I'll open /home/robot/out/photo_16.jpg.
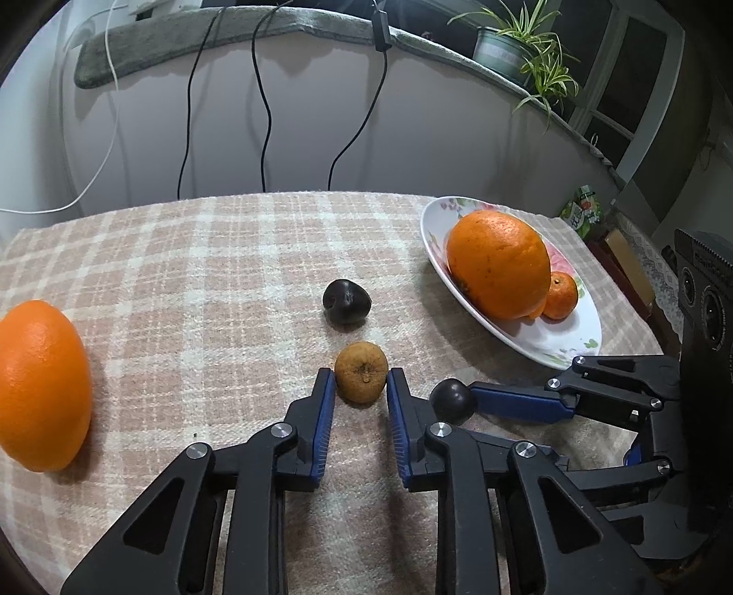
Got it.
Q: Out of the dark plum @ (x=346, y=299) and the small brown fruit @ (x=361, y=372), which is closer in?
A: The small brown fruit.
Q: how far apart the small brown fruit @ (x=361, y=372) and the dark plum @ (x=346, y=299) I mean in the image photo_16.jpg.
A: ~42 millimetres.
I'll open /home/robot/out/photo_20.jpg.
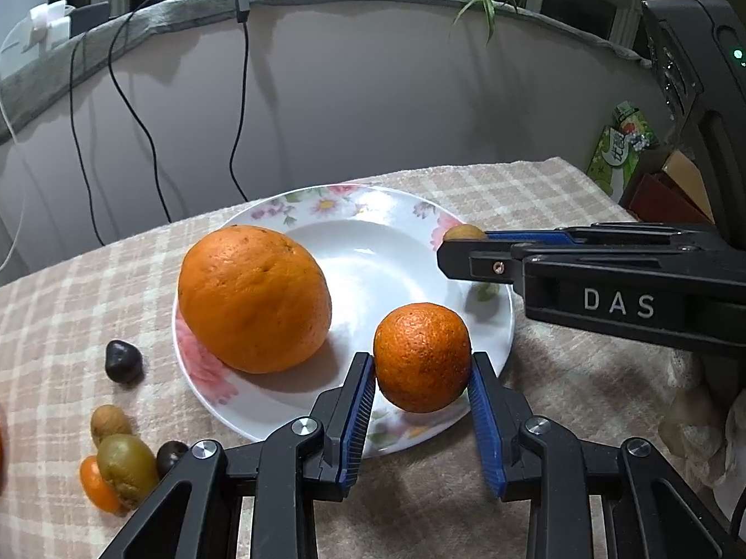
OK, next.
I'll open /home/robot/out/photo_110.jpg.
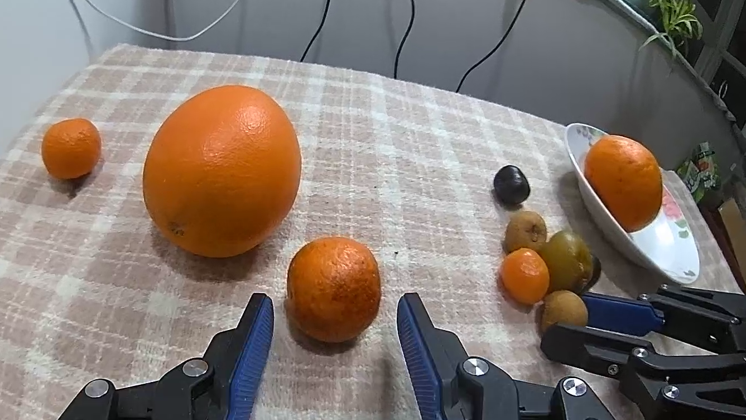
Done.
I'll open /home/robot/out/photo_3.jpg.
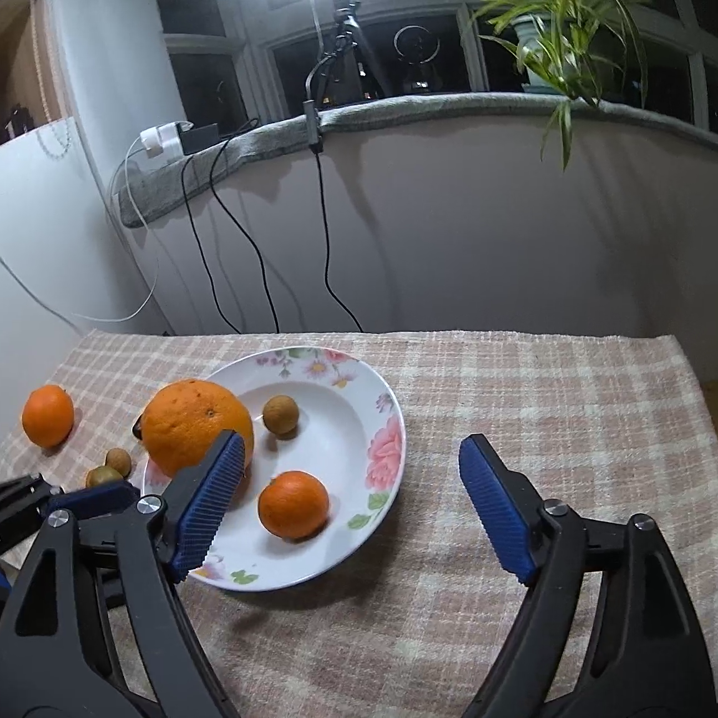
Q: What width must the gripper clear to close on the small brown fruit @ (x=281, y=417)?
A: ~26 millimetres.
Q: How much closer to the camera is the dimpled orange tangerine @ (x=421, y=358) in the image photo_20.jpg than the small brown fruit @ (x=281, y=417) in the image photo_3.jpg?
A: 119 millimetres.
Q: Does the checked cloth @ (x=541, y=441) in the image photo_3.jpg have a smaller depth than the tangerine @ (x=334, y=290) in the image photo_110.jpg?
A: No.
